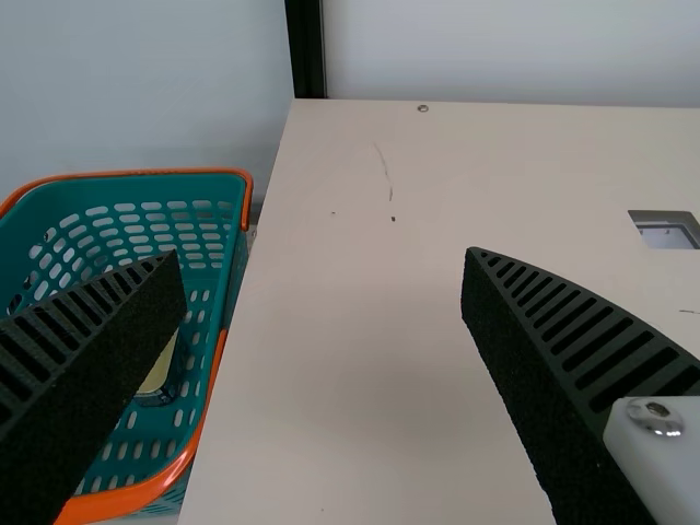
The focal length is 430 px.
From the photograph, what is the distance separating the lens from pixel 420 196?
0.430 metres

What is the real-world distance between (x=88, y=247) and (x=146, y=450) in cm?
27.3

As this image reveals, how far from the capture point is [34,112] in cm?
63.1

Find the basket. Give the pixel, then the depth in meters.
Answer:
(163,175), 0.533 meters

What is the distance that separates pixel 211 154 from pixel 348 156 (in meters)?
0.302

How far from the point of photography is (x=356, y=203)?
42.3cm

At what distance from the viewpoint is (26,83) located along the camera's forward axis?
0.598m

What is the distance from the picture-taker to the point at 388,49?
21.80 inches

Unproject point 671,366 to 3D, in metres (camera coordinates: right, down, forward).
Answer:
(0.057, 0.020, 0.074)

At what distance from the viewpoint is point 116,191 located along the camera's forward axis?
21.30 inches

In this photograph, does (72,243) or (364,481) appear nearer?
(364,481)

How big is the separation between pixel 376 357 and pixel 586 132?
15.50 inches

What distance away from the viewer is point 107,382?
0.092 meters

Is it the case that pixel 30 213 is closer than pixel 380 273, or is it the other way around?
pixel 380 273

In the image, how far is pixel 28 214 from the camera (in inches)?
18.87

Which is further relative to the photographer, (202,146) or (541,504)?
(202,146)

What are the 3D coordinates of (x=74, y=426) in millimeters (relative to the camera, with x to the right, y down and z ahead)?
(-53, 33, 82)

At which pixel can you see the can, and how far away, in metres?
[159,377], 0.492 metres

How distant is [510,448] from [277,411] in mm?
155
